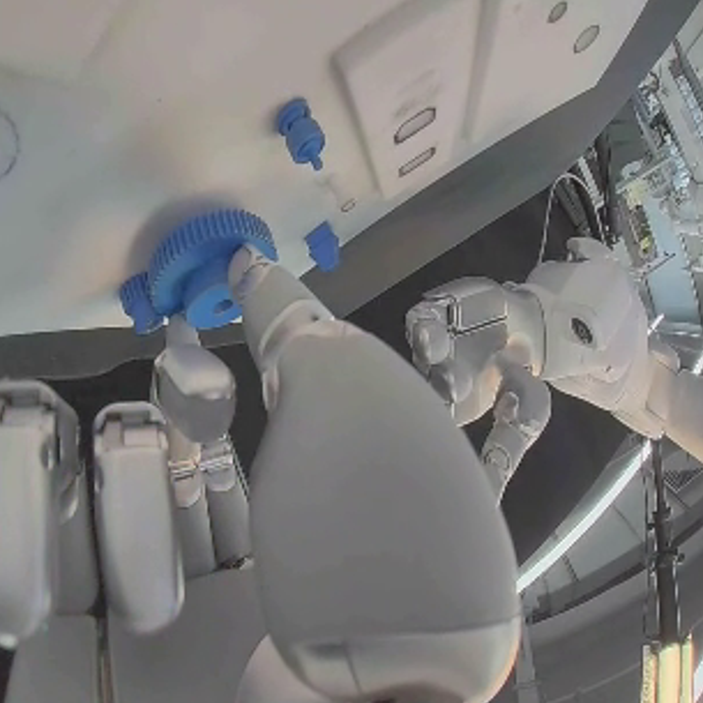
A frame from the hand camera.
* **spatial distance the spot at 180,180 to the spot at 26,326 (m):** 0.10
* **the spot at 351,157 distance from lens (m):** 0.15
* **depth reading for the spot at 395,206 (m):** 0.25
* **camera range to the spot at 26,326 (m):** 0.09
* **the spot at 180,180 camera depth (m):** 0.10
